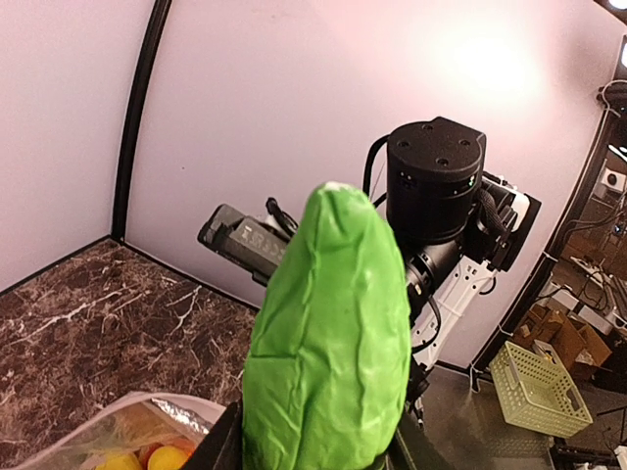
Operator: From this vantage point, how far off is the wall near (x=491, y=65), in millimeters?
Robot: Maybe 522 millimeters.
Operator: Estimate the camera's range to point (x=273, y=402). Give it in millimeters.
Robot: About 65 millimeters from the camera.
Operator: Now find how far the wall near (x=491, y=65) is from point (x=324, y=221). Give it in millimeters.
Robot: I get 663 millimeters.
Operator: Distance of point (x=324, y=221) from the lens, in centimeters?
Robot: Around 6.9 centimeters.
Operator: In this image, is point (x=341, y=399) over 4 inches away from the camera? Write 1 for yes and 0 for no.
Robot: 0
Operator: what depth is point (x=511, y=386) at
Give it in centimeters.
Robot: 59.8 centimeters.
